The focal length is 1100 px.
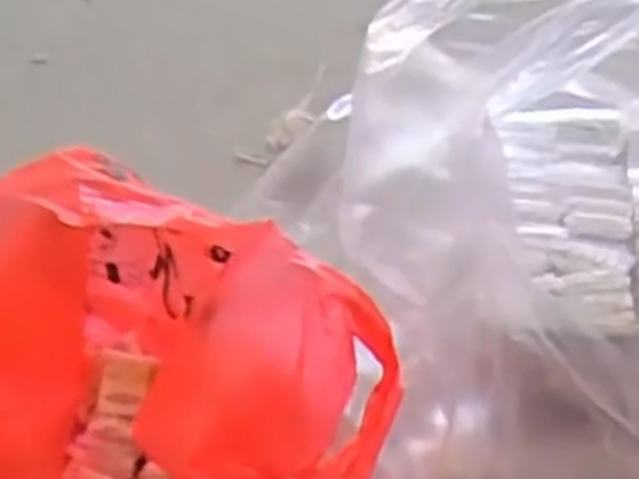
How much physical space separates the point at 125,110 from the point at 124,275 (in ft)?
1.195

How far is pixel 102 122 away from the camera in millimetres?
1341

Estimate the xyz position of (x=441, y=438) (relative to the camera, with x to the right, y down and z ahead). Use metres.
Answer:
(0.104, 0.170, 0.929)

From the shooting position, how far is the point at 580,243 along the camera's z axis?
0.823 m

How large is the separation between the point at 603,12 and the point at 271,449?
1.345 feet

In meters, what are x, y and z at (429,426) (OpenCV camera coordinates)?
(0.095, 0.162, 0.938)

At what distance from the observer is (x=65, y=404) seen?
38.01 inches

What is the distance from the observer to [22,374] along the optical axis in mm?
917

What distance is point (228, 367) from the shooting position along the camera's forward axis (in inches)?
33.19

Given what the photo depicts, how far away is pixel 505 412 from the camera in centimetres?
88.8

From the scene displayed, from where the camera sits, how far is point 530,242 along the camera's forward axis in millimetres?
829

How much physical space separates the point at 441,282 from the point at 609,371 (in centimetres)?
14.0

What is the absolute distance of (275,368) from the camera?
854 mm

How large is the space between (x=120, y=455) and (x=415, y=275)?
32.2 centimetres

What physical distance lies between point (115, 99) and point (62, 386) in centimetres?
46.1

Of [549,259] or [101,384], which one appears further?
[101,384]

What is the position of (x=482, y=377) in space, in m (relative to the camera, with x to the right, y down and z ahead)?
(0.130, 0.110, 0.864)

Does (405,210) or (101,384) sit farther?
(101,384)

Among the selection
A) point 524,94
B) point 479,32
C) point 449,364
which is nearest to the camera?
point 524,94

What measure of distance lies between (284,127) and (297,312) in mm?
426

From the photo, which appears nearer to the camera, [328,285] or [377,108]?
[328,285]

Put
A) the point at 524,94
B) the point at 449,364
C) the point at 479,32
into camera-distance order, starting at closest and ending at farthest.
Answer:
1. the point at 524,94
2. the point at 449,364
3. the point at 479,32

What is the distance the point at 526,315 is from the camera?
0.773 m
